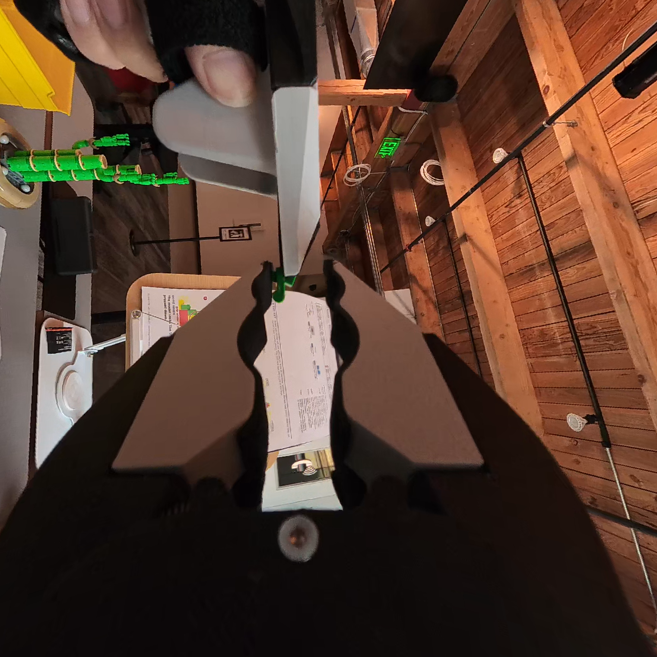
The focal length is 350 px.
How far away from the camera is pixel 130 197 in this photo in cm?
311.8

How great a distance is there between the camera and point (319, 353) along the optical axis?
72.4cm

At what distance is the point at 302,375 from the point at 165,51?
1.936ft

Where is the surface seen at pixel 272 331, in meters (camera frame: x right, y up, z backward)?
(-0.106, -0.002, -0.640)

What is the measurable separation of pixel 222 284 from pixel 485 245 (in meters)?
3.400

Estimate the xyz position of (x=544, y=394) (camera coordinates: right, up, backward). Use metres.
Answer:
(1.842, -0.532, -3.216)

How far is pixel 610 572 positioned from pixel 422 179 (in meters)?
5.104

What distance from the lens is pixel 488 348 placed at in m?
3.388

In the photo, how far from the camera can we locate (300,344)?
679 millimetres

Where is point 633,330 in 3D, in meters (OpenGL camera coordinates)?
(1.737, 0.010, -2.146)

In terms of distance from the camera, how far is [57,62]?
16.17 inches

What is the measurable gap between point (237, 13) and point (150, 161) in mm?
4598

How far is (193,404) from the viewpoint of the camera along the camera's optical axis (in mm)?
75

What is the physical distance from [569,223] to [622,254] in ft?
2.080

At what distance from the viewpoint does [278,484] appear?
4.540 metres

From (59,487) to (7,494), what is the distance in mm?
523

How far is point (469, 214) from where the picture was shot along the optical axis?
11.402 feet

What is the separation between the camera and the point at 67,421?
1.807 ft
